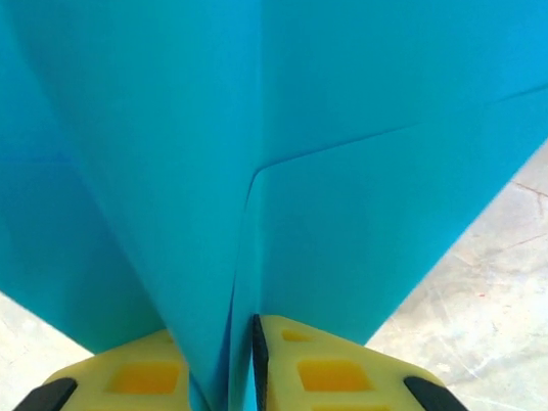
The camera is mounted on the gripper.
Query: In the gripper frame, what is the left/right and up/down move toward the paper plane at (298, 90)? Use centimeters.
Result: right by 1.0 centimetres, up by 5.6 centimetres
